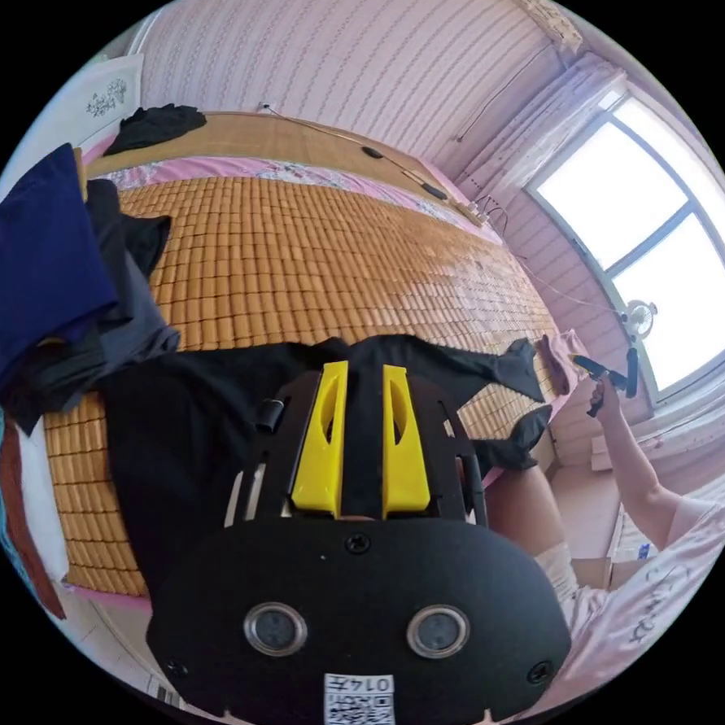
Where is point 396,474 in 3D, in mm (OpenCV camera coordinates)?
(11, 36, 68)

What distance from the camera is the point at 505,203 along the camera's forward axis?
149.1 centimetres

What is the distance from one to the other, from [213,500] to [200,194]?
634mm

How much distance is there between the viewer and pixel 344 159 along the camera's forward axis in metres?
0.797

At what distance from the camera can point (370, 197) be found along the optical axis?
0.677 metres

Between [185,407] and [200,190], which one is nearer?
[185,407]

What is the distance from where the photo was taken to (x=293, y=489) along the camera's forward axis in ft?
0.208

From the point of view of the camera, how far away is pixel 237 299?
32.6cm

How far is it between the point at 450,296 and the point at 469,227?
74.2 centimetres

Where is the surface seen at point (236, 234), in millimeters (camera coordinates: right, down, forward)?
(-252, -254, 376)

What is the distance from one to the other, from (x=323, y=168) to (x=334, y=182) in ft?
0.437

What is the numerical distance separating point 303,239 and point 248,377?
33.6cm

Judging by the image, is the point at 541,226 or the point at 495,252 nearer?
the point at 495,252

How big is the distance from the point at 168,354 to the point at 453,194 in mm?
1776

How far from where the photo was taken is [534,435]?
50.6 centimetres

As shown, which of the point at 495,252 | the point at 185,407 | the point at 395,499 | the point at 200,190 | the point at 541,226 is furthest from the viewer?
the point at 541,226

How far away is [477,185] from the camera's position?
154.8 centimetres

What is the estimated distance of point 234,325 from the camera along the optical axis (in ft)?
1.015

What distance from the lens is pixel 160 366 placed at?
222mm

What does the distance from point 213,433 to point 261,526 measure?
0.762 ft

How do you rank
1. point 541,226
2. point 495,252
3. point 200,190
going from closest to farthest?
point 200,190
point 495,252
point 541,226

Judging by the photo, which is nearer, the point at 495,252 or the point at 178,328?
the point at 178,328

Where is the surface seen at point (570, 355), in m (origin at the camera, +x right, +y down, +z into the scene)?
(0.912, -0.034, 0.753)
